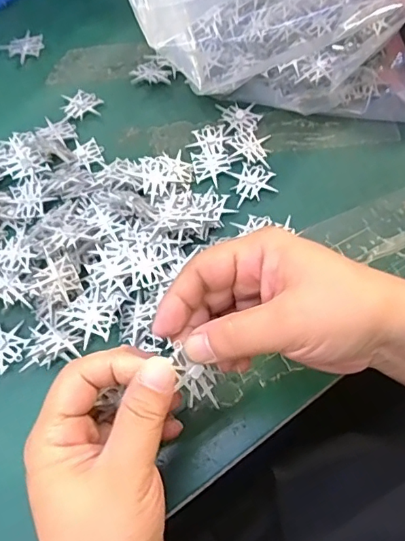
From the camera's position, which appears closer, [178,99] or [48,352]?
[48,352]

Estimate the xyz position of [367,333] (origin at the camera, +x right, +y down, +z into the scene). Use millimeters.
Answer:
(76, 29, 222)

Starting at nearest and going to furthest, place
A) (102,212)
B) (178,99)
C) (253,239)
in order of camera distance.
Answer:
(253,239) < (102,212) < (178,99)

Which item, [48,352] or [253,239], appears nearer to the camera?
[253,239]

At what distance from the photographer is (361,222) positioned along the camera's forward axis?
358mm

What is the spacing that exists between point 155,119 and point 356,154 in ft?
0.551

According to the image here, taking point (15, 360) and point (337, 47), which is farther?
point (337, 47)

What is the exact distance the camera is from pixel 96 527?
0.207m

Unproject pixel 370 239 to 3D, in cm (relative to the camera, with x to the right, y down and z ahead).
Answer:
(12.2, -2.3, 35.0)

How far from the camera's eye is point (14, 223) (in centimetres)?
37.0

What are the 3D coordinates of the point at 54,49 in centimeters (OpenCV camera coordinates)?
(-13.7, -20.5, 45.5)

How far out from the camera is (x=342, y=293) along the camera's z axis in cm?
22.2

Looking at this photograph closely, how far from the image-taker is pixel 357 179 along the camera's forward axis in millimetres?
372

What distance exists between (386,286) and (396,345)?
0.029 metres

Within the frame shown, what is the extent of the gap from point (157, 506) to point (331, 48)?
0.344m

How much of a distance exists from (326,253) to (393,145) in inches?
7.57

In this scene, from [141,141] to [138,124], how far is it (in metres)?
0.018

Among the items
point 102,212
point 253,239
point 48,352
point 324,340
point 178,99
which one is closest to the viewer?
point 324,340

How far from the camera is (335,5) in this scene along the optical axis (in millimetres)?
376

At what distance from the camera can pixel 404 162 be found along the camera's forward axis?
37.5 centimetres

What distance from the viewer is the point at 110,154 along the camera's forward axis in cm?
40.1

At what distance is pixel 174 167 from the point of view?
1.231 ft

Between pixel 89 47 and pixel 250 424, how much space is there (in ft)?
1.185
